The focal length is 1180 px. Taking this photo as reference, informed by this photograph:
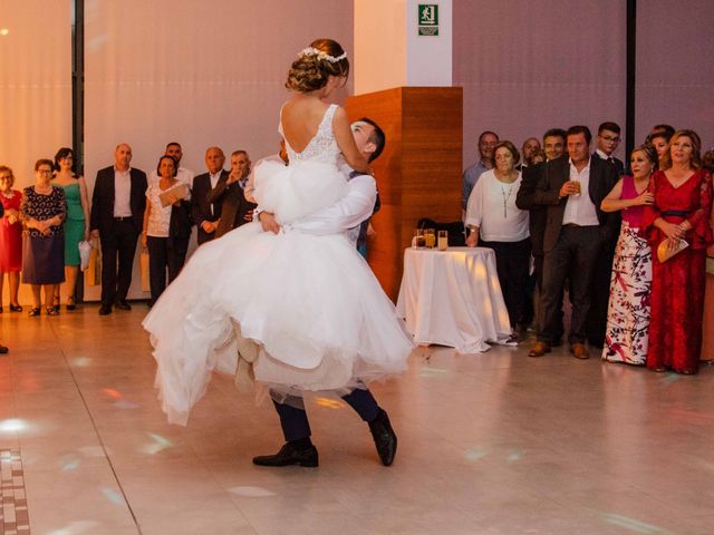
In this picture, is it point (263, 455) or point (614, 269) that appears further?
point (614, 269)

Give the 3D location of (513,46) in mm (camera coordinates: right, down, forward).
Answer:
(1673, -2364, 12586)

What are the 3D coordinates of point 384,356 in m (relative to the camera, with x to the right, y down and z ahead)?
(0.11, 0.35, 4.62)

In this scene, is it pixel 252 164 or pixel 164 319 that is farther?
pixel 252 164

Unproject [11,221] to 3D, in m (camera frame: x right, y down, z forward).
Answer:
(-3.07, -0.41, 10.49)

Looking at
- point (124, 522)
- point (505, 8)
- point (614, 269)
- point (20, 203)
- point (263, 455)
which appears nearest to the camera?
point (124, 522)

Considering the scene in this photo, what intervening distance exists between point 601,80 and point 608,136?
4.42m

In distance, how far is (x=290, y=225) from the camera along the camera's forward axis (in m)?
4.73

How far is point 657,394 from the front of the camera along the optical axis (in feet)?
22.0

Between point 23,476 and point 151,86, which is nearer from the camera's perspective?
point 23,476

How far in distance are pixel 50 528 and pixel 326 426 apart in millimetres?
1915

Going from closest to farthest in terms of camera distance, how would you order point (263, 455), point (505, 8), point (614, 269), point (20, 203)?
1. point (263, 455)
2. point (614, 269)
3. point (20, 203)
4. point (505, 8)

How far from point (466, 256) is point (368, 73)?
2.59 m

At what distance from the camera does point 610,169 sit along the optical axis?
8.04 m

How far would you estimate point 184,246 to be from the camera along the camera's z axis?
36.5 feet

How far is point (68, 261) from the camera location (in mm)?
10984

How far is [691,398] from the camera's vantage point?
259 inches

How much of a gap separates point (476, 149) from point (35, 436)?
7.88 metres

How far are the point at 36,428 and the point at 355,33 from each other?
5.88 m

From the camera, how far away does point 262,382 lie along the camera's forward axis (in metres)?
4.59

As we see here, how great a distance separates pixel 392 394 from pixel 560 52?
711 cm

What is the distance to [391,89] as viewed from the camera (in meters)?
9.35

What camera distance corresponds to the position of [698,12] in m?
13.1
